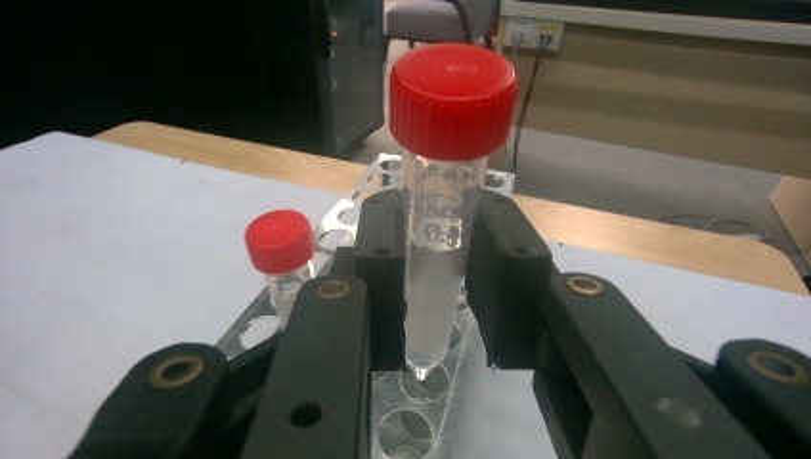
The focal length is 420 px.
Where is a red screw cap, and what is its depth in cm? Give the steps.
Pixel: (454, 81)
Endpoints: (392, 99), (514, 104)
Span in the image = √((514 − 392)² + (104 − 99)²) = 122 px
Physical span ≈ 1.8 cm
Distance = focal length × physical span ÷ span in the image = 420 × 1.8 ÷ 122 = 6.2 cm
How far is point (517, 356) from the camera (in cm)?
8.0
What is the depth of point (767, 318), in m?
0.288
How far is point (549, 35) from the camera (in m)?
1.271
